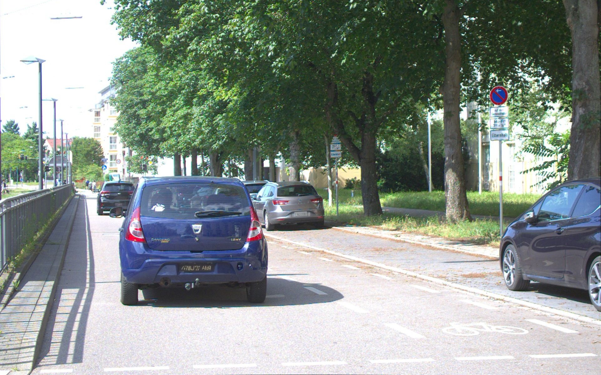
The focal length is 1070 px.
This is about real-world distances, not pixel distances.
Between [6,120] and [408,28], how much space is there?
1542 cm

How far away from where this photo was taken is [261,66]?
3439cm

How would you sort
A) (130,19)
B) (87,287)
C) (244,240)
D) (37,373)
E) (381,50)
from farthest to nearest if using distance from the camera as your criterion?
1. (130,19)
2. (381,50)
3. (87,287)
4. (244,240)
5. (37,373)

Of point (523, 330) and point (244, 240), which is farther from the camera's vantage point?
point (244, 240)

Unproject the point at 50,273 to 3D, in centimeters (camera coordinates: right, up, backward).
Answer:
(-352, -126, -1519)

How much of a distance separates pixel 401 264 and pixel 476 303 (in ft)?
19.5

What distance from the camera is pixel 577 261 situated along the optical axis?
39.2 feet

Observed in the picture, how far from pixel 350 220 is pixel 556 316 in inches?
908

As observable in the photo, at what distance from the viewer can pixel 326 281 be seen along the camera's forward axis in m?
15.7

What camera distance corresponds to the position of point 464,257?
19631 mm

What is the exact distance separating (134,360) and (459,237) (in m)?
16.9

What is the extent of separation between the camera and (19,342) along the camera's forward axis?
878cm

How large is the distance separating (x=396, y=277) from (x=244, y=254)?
5131 millimetres

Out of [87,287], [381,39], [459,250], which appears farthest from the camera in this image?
[381,39]

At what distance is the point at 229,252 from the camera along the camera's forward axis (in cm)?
1166

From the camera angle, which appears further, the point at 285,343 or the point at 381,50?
the point at 381,50

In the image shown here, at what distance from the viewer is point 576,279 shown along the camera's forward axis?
12223 mm

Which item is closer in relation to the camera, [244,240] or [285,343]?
[285,343]

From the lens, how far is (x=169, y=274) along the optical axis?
11612 millimetres

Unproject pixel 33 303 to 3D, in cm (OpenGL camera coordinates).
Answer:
(-285, -128, -1153)

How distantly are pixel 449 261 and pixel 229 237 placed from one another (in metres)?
8.23

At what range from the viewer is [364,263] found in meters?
19.4

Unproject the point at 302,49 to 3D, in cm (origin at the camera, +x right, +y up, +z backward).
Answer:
(11, 344, -2755)
